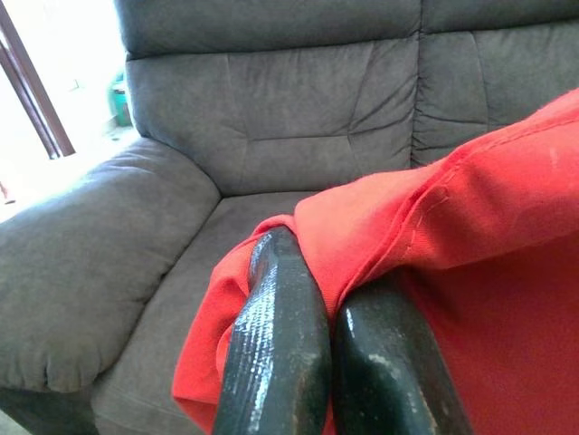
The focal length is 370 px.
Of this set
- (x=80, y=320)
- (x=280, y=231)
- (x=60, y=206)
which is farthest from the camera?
(x=60, y=206)

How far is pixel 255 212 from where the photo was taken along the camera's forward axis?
2.546ft

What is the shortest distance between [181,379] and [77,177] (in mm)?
749

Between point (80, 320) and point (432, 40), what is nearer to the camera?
point (80, 320)

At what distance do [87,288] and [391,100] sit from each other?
0.663 m

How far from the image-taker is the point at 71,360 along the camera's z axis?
0.464m

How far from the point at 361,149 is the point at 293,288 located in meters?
0.771

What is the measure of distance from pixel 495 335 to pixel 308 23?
0.787 m

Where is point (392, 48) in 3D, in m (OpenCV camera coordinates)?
(0.204, -0.350, 0.771)

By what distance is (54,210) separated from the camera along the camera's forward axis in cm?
59.7

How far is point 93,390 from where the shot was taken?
0.504 m

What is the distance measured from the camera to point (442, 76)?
0.762 meters

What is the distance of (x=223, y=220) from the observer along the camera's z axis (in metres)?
0.774

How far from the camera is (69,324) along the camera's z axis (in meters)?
0.473

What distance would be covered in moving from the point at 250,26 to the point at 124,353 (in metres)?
0.657

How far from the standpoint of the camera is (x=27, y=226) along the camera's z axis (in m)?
0.561

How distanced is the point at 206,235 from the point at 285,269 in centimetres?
68.7

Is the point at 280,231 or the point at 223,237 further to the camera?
the point at 223,237

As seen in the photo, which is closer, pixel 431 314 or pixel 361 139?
pixel 431 314

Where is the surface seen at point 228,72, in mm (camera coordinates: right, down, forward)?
(-146, -315, 808)

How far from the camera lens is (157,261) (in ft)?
2.050

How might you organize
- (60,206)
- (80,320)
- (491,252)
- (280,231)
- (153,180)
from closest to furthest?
(491,252)
(280,231)
(80,320)
(60,206)
(153,180)

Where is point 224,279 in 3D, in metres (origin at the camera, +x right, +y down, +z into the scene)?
(-0.021, 0.019, 0.109)
